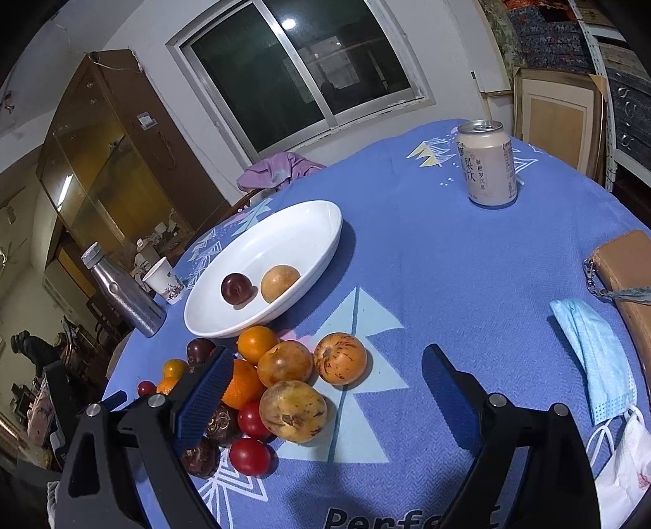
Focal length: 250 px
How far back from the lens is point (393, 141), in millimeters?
543
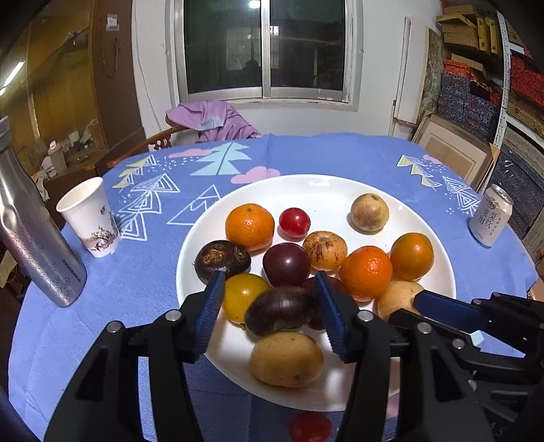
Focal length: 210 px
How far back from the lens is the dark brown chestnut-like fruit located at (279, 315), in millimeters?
106
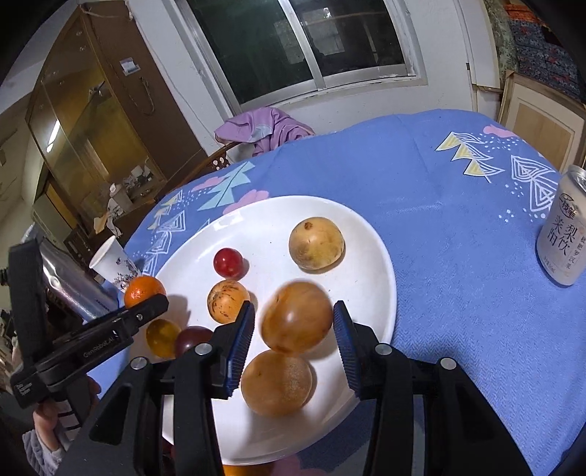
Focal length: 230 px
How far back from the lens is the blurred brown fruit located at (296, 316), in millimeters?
106
